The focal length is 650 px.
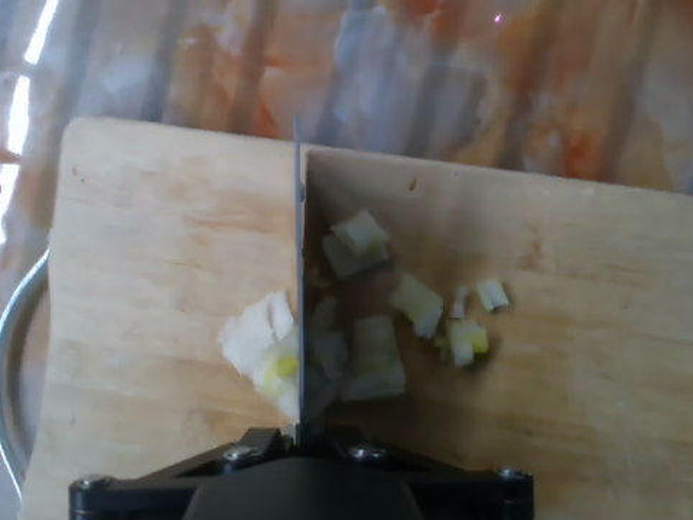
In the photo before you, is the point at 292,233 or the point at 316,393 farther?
the point at 292,233

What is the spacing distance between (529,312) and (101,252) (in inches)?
7.18

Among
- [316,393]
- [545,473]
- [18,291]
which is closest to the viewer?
[316,393]

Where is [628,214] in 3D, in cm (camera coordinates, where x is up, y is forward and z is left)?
(1.8, 26.8, -11.3)

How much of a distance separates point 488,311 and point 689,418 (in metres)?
0.09

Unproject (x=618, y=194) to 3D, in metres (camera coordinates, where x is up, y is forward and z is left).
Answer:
(0.026, 0.269, -0.109)

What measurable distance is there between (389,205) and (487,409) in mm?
93

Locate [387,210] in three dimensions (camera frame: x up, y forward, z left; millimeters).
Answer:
(21, 273, -17)

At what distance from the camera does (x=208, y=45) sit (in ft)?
0.95

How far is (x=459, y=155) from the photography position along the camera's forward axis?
0.29 metres

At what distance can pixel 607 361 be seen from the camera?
27.0 cm

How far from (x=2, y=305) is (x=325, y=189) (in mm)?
163

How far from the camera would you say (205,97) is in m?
0.29

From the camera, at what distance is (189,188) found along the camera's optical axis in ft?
0.90

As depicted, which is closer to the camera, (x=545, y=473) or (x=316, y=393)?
(x=316, y=393)

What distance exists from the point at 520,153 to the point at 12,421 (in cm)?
26.1

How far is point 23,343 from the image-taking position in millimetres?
299

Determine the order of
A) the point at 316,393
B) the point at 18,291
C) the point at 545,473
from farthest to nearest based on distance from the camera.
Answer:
the point at 18,291 → the point at 545,473 → the point at 316,393

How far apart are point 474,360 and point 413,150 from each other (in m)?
0.09

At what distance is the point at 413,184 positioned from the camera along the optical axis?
272 millimetres

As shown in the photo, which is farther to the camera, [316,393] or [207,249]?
[207,249]

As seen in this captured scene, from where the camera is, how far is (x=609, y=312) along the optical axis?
269 millimetres

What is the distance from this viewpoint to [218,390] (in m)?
0.28
